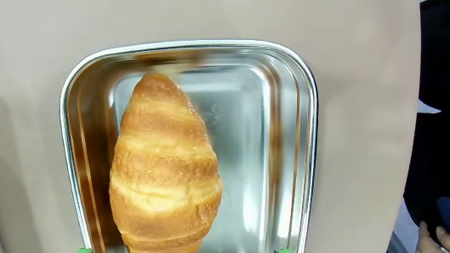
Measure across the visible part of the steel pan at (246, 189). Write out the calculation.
Real size ≈ 12.8 cm
Edge pixels: (73, 194), (312, 180)
Apparent size = √((312 - 73)² + (194 - 180)²) = 239 px
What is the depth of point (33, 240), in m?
0.237
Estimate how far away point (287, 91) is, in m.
0.163
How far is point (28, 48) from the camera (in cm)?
18.4
